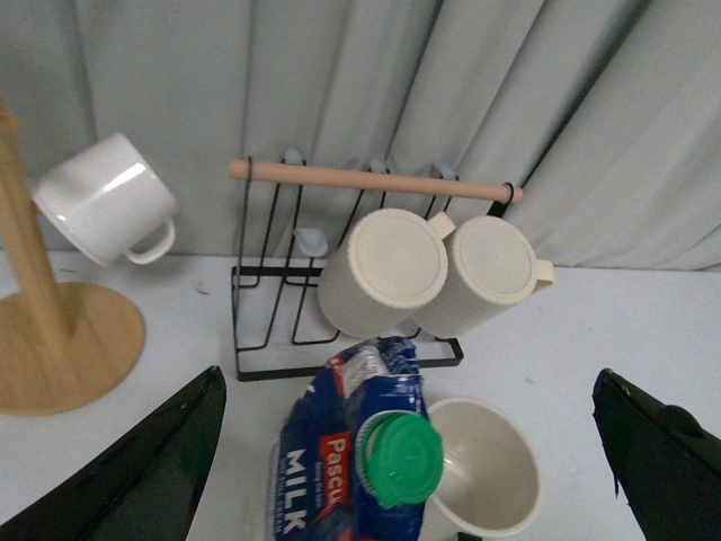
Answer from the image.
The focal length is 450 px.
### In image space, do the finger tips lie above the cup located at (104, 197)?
no

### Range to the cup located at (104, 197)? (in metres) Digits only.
0.280

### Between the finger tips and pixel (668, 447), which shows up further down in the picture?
pixel (668, 447)

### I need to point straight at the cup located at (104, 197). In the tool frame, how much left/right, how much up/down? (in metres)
left: 0.169 / down: 0.027

